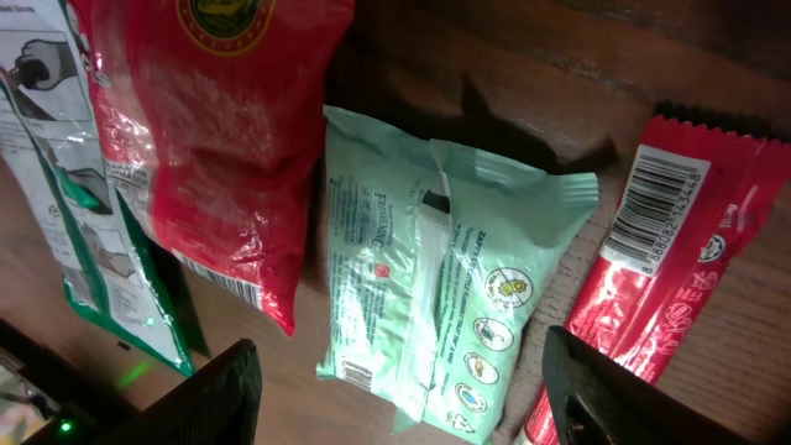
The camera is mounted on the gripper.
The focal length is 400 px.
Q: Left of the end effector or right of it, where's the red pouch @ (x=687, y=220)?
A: right
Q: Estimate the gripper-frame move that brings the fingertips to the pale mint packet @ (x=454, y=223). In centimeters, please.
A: 1.8 cm right; 2.3 cm up; 3.1 cm forward
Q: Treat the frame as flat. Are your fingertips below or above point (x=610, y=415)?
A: above
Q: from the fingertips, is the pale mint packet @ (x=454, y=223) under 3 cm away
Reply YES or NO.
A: NO
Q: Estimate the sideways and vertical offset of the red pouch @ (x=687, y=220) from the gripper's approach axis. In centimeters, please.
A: 7.4 cm right; 3.0 cm up
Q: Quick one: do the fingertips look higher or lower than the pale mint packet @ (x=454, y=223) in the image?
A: lower
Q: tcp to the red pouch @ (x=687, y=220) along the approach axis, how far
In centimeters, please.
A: 1.9 cm
